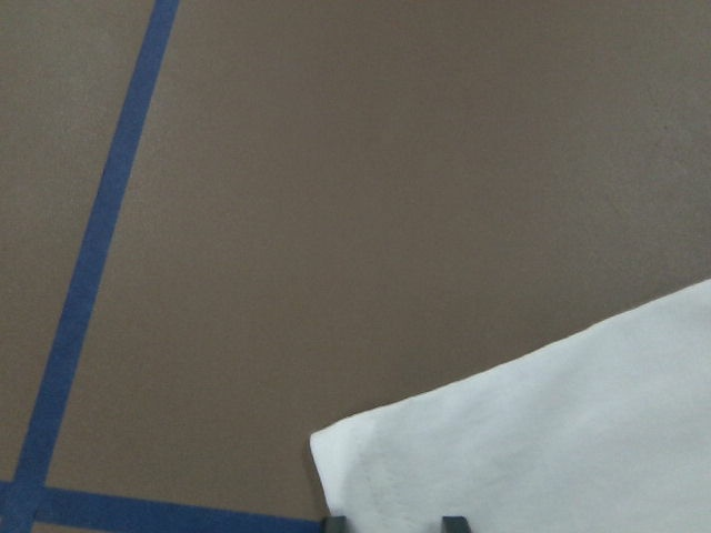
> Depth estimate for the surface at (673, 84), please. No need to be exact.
21 cm
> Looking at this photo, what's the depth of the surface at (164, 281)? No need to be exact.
18 cm
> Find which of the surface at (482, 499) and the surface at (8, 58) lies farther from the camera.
the surface at (8, 58)
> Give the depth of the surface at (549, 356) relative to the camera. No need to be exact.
17 cm
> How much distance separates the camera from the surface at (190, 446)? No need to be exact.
16 cm
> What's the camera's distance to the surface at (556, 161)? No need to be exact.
19 cm
